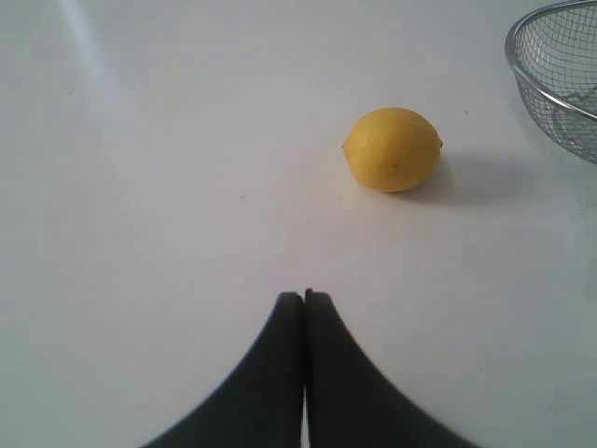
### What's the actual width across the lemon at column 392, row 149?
5.9 centimeters

